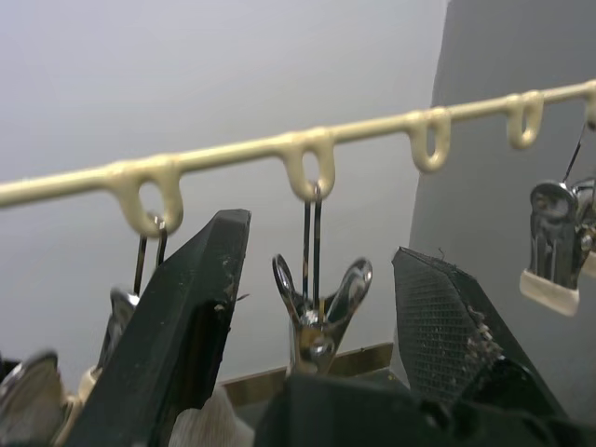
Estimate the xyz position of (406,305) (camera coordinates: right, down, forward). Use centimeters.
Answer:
(2.8, 2.2, 9.6)

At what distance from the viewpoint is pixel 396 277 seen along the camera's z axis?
10.5 centimetres

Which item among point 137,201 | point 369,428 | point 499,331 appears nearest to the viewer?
point 369,428

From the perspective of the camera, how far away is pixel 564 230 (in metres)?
0.15

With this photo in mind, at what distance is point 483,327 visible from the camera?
0.228ft

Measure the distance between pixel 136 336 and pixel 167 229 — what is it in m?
0.07

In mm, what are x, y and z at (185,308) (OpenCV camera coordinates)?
(-20, 15, 65)

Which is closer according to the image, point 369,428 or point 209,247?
point 369,428

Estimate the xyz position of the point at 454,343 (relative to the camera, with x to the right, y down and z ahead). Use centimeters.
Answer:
(3.2, 2.5, 7.4)

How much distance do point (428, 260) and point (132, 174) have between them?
85mm

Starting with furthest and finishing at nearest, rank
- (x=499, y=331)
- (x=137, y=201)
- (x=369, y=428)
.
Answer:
(x=137, y=201)
(x=499, y=331)
(x=369, y=428)

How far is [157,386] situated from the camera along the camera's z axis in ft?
0.19

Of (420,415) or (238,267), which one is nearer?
(420,415)

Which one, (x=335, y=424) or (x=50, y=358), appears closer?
(x=335, y=424)

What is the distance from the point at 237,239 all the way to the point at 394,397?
1.91 inches

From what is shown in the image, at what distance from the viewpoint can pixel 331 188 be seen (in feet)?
0.43

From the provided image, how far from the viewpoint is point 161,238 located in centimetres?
12.3

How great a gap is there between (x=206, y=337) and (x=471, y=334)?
50 mm

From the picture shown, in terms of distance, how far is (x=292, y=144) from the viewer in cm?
12.0

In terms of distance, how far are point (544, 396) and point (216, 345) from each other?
5.8 centimetres

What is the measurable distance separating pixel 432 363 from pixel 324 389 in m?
0.04

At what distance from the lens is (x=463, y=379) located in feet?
0.23

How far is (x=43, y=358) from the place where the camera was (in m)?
0.08
